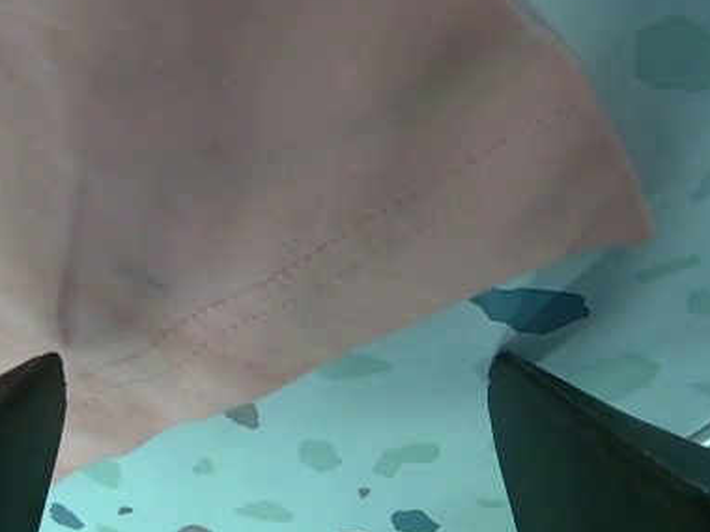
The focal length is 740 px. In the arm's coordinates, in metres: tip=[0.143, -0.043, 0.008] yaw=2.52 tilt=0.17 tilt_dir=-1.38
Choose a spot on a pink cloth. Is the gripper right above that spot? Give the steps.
Pink cloth: pixel (182, 105)
Going straight down, the gripper lands at: (276, 360)
Error right in the image ≈ -0.014 m
Error up in the image ≈ 0.058 m
Image right, in the arm's axes = (cos(yaw), sin(yaw)) = (cos(2.52), sin(2.52)) = (-0.813, 0.582)
Image up, in the arm's axes = (-sin(yaw), cos(yaw)) = (-0.582, -0.813)
Move = error right × image right + error up × image up = -0.014 × (-0.813, 0.582) + 0.058 × (-0.582, -0.813) = (-0.022, -0.055) m
New position = tip + move = (0.143, -0.043) + (-0.022, -0.055) = (0.121, -0.098) m
Length of the move = √((-0.022)² + (-0.055)²) = 0.059 m
Lined up (within 0.02 m)? 0.059 ≥ 0.02, so no
